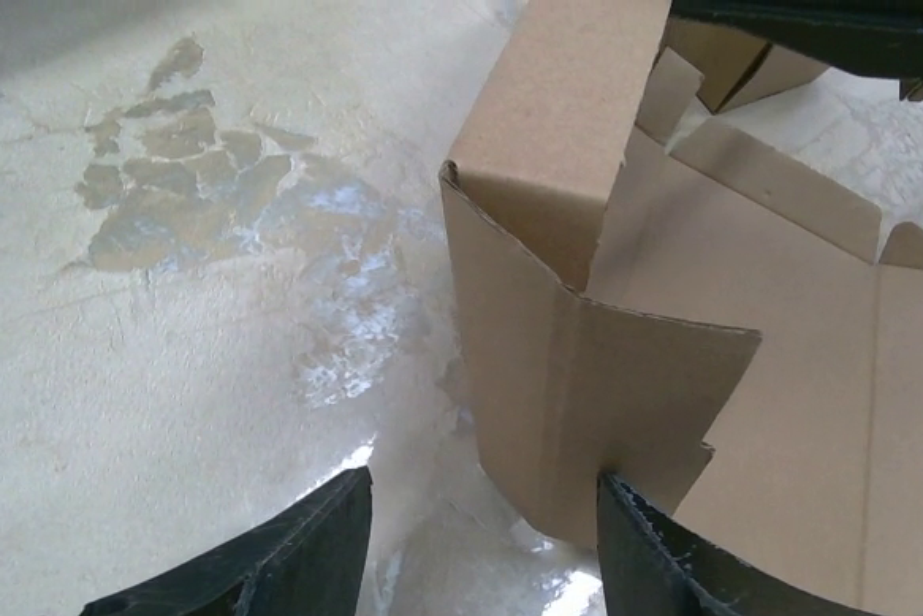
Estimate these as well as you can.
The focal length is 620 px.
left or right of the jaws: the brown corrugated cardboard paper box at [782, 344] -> Easy: right.
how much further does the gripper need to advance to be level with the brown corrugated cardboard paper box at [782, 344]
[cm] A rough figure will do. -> About 12 centimetres, forward only.
